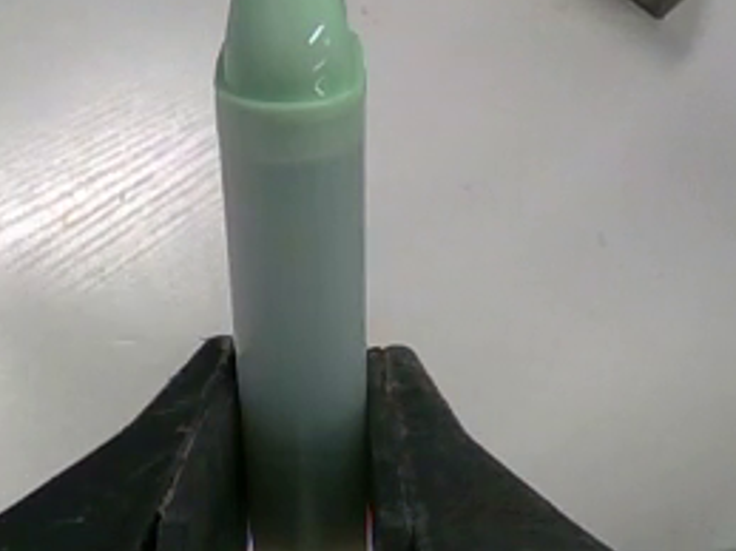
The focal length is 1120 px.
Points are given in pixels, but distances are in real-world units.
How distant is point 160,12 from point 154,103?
0.141ft

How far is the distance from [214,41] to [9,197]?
0.363ft

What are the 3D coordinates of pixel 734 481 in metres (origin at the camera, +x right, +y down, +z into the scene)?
(0.153, 0.086, 0.467)

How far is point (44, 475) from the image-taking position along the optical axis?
1.186 feet

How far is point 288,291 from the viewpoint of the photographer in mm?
109

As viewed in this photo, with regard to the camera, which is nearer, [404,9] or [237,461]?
[237,461]

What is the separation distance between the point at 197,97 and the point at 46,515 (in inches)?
14.46

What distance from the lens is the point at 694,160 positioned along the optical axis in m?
0.530

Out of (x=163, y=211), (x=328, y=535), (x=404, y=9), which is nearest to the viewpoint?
(x=328, y=535)

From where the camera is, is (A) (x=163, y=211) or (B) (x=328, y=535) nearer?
(B) (x=328, y=535)

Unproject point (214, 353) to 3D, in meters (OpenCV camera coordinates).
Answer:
(-0.018, 0.009, 0.132)

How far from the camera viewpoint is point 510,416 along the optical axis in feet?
1.434

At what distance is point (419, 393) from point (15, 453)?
0.272 meters

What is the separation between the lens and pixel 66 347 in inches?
14.97

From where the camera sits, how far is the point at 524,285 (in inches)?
18.26

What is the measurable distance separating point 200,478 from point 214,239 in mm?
326

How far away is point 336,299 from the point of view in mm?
111

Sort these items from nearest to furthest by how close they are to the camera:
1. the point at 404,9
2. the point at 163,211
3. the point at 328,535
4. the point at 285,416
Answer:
the point at 328,535 < the point at 285,416 < the point at 163,211 < the point at 404,9

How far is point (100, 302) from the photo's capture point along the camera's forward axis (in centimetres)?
39.1

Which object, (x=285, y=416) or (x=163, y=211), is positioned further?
(x=163, y=211)

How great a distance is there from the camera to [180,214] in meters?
0.416

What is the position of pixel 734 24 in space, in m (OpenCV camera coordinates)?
(0.192, -0.132, 0.579)

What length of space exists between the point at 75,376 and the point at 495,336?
6.57 inches
